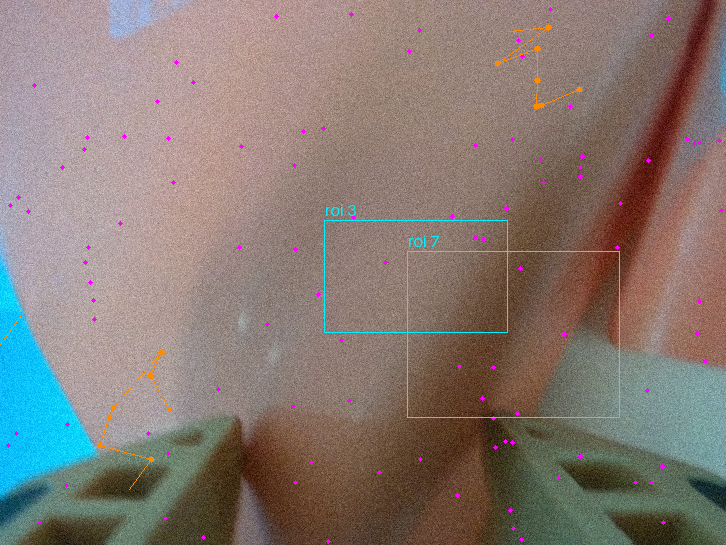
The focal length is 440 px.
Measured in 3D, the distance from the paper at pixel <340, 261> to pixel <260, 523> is 2.1 in.
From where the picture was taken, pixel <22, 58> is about 6.3 in away.
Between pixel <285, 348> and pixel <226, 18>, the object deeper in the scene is pixel <226, 18>.
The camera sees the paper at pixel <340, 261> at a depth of 3.3 in.
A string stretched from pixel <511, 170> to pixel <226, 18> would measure 3.4 in.
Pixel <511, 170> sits 2.9 in from the camera.
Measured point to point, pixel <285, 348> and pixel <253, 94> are 2.4 in apart.
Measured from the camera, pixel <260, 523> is 3.4 in away.
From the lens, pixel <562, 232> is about 3.0 in away.
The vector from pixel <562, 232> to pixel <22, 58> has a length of 7.6 in.
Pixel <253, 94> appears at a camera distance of 4.1 in.
